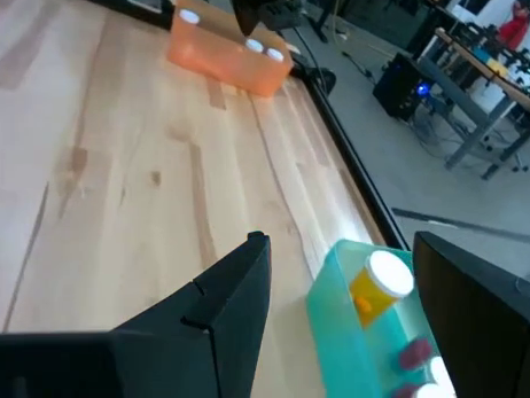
camera to the white cap seen at x=390, y=273 distance pls
I need it in centimetres. Digits only.
33.5
How far away does the orange bin sit from the point where this was shot (centimetres)? Digits only.
53.0
narrower than 7 cm, the white cap seen at x=390, y=273?
Yes
